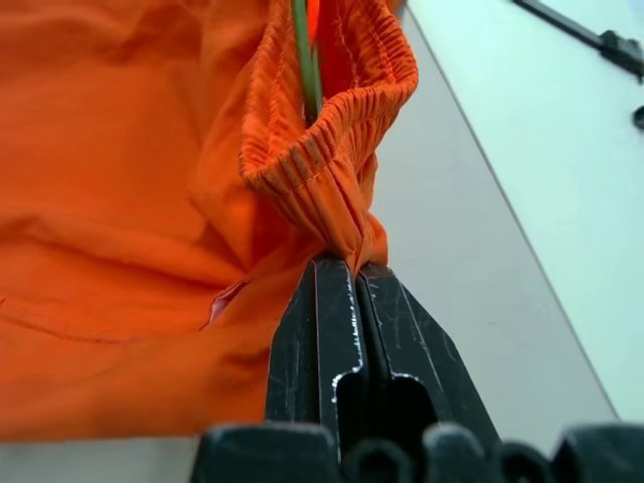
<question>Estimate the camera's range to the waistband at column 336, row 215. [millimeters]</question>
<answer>80 mm</answer>
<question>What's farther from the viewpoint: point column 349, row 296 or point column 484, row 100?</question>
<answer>point column 484, row 100</answer>
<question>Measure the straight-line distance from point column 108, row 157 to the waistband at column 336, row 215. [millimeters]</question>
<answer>157 mm</answer>
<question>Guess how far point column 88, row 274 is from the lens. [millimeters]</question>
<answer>160 mm</answer>
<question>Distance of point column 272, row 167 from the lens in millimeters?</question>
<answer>73 mm</answer>
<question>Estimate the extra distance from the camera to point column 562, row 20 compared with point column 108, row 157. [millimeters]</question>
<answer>255 mm</answer>
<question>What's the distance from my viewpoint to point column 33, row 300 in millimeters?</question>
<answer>150 mm</answer>
